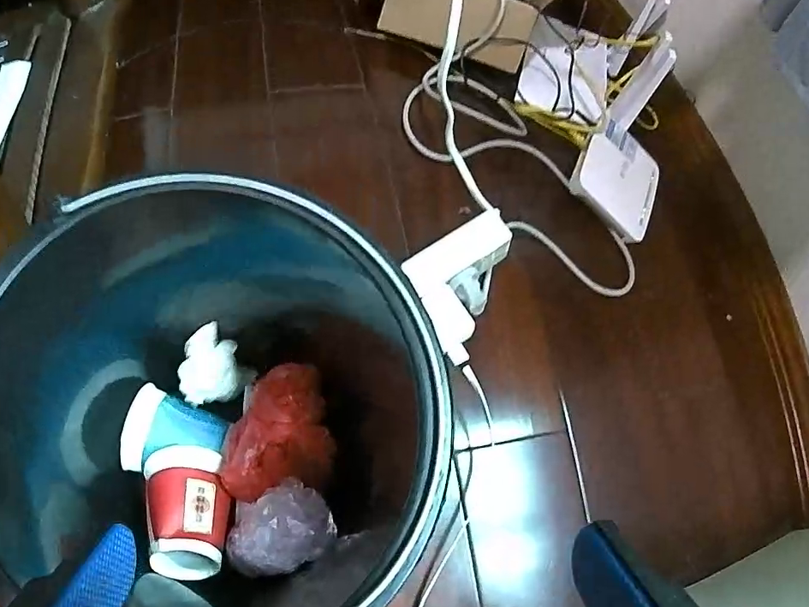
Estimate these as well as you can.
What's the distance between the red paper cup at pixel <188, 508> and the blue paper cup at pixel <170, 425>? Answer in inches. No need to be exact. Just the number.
3
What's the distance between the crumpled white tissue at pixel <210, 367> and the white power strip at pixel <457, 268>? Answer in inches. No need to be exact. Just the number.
9
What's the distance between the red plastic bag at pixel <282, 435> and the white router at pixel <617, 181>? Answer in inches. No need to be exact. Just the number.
19
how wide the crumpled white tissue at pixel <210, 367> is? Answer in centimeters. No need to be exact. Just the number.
5
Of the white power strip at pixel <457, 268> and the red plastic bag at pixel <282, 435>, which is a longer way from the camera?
white power strip
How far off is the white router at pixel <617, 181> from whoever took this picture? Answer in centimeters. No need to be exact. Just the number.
52
